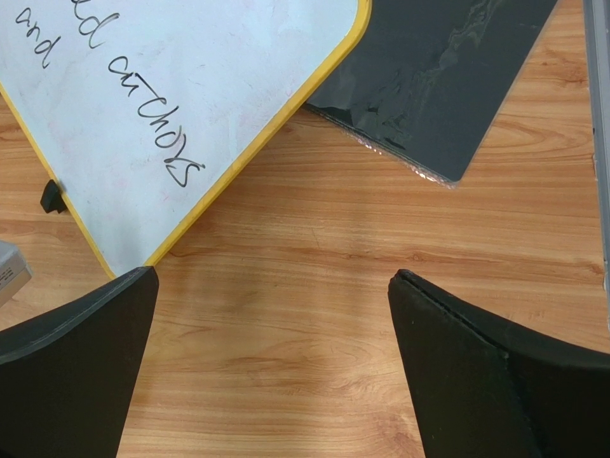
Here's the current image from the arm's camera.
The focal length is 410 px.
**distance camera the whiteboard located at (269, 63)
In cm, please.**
22.7

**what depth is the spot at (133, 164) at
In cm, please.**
29.0

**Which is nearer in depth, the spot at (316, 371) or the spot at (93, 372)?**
spot at (93, 372)

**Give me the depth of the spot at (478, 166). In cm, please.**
36.6

